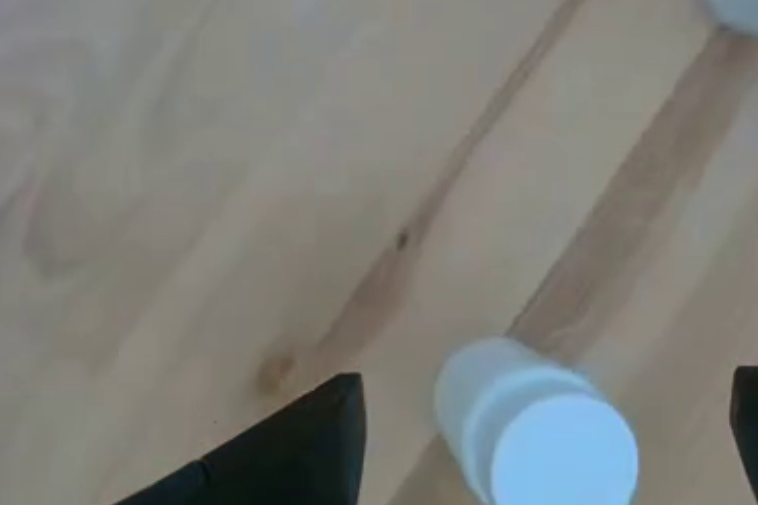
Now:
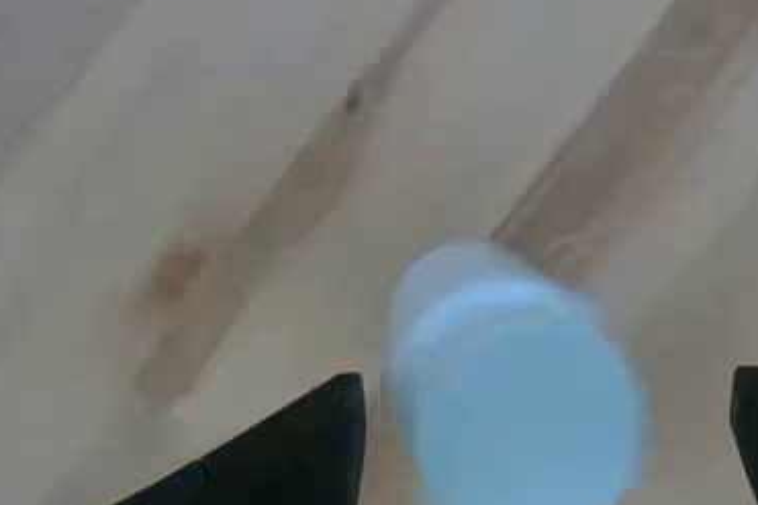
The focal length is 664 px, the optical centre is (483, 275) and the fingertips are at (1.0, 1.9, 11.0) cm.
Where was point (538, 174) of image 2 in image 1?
[537, 287]
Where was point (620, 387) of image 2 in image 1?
[617, 430]
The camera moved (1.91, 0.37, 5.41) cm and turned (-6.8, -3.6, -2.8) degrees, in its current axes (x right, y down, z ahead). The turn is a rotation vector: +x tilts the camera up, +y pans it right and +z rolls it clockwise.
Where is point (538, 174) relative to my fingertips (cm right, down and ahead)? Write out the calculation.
In image 1: (537, 287)
Lens distortion: small
Without the rotation = (537, 287) rotated by (6.8, 3.6, 2.8) degrees = (581, 211)
Parallax in x = 581 - 538 = 43 px
Pixels from centre = 581 - 483 = 98 px
Depth = (focal length · move right - pixels from centre · move ahead) / parallax = (664 · 1.91 - 98 · 5.41) / 43 = (1268.24 - 530.18) / 43 = 738.06 / 43 = 17.2 cm
Right of the camera = (x - centre x) · depth / focal length = (538 - 483) · 17.2 / 664 = 1.4 cm
Down from the camera = (y - centre y) · depth / focal length = (174 - 275) · 17.2 / 664 = -2.6 cm
Offset = (right, down, depth) - fingertips = (1.4, -2.6, 17.2) - (1.0, 1.9, 11.0) = (0.4, -4.5, 6.2) cm
Between the fingers? no
